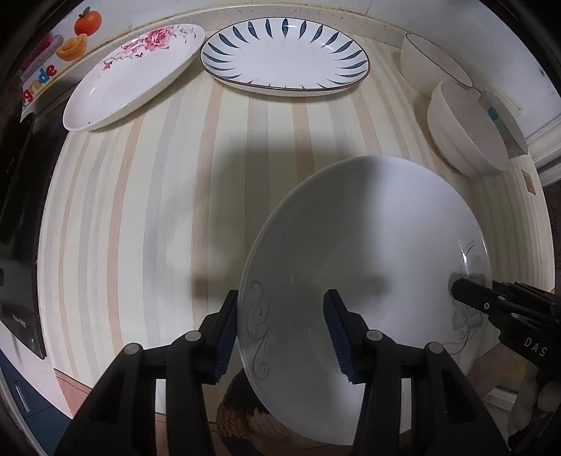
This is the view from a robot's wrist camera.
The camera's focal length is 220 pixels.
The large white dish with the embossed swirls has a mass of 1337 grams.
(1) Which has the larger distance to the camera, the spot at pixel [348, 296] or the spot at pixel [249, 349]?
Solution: the spot at pixel [348, 296]
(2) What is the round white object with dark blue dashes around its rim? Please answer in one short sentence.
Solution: It is a plate.
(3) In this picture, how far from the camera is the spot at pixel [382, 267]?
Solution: 157 mm
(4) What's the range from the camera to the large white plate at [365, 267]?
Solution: 155 mm
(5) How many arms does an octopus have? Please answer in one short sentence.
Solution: An octopus has eight arms.
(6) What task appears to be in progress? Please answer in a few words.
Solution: Handling or arranging dishes
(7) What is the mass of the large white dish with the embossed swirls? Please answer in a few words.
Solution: 1337 grams
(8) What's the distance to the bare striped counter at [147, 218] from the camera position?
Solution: 170 mm
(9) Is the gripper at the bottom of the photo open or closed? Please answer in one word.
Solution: Open
